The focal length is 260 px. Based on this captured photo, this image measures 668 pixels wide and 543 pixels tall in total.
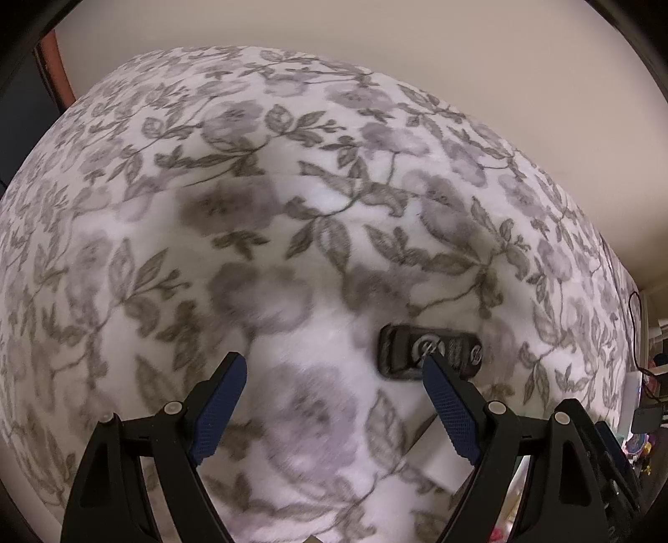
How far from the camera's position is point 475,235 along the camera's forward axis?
0.588 feet

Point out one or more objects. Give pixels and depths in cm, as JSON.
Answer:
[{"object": "floral blanket", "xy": [258, 216], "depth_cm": 16.5}]

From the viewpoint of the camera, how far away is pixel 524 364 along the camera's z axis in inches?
6.24

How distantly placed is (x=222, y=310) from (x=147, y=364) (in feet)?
0.212

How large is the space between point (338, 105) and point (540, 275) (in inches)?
10.19

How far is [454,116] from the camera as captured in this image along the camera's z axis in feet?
0.788

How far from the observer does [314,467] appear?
0.124 metres

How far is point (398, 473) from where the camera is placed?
0.418 feet

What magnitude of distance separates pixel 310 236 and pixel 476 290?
12.6 cm

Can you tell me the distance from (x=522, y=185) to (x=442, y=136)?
112 mm

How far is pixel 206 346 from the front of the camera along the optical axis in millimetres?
137

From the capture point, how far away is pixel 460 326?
0.526 feet

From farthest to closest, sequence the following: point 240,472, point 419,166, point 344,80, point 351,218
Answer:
1. point 344,80
2. point 419,166
3. point 351,218
4. point 240,472

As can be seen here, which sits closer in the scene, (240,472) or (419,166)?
(240,472)

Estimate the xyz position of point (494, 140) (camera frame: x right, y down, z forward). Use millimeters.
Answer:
(207, -188, 240)

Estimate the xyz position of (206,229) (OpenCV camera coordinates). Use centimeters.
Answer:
(-8.6, -3.9, 15.8)

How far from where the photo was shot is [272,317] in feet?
0.483

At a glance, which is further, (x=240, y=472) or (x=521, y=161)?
(x=521, y=161)
